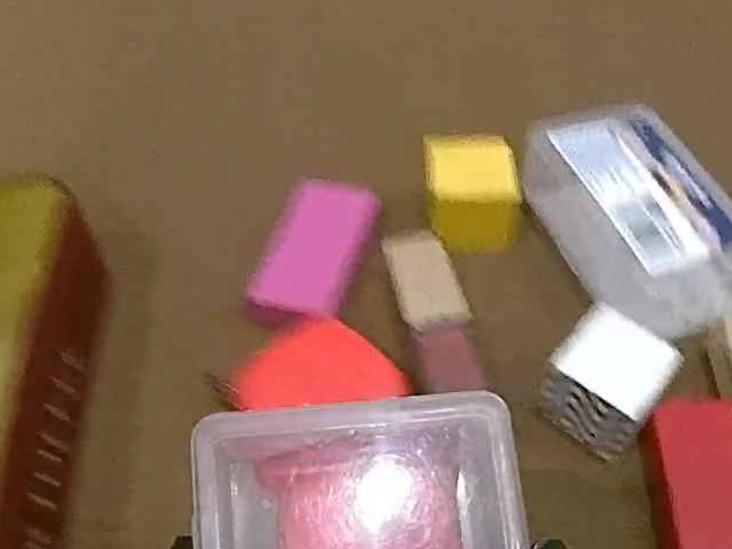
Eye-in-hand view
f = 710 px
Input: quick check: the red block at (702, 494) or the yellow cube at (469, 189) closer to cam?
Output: red block
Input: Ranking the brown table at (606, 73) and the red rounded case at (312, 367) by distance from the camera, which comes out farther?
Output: brown table
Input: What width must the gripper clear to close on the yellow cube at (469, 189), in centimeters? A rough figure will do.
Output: 3
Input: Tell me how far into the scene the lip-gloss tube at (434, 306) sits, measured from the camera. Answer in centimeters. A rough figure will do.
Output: 24
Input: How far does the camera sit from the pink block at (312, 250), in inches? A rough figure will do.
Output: 10
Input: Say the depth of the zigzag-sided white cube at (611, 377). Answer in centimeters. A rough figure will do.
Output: 20
